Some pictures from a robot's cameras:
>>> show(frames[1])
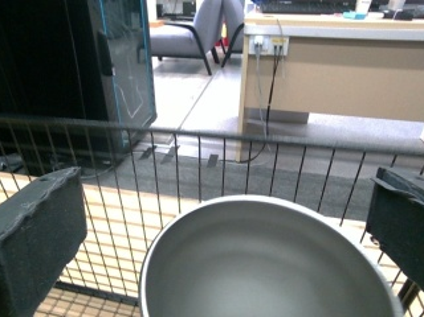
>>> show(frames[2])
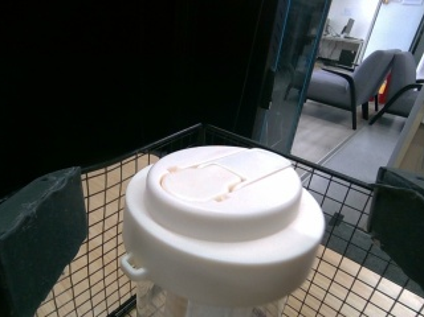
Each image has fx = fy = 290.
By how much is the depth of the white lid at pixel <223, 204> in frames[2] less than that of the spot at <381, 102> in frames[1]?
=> 1.24 metres
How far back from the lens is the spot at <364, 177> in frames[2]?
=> approx. 2.00 metres
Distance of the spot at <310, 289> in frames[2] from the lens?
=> approx. 0.31 metres
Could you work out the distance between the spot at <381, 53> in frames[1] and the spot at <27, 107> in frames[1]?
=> approx. 1.57 metres
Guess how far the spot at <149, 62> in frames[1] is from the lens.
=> approx. 1.82 metres
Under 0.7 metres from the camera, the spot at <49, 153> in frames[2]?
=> no
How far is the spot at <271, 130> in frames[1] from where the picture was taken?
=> approx. 1.94 metres
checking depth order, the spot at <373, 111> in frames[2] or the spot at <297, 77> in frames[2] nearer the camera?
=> the spot at <297, 77> in frames[2]
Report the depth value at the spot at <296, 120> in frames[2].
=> approx. 1.94 metres
